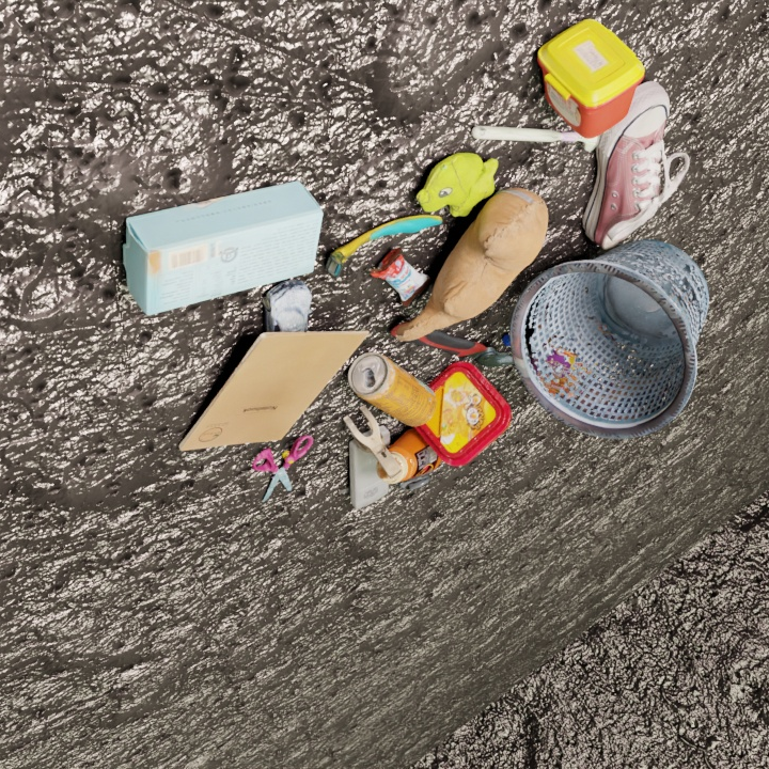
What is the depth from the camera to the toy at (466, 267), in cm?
109.9
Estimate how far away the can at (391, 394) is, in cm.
122.1
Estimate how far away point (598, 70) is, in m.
0.930
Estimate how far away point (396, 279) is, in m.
1.070
